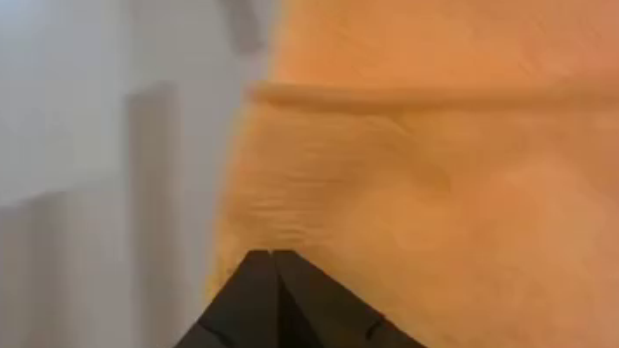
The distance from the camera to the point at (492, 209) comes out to 4.6 in.
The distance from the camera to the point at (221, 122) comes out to 5.8 in.
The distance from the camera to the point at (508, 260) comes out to 4.4 in.
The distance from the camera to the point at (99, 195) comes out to 5.6 in.
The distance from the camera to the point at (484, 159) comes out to 4.9 in.
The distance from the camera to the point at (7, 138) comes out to 6.3 in.
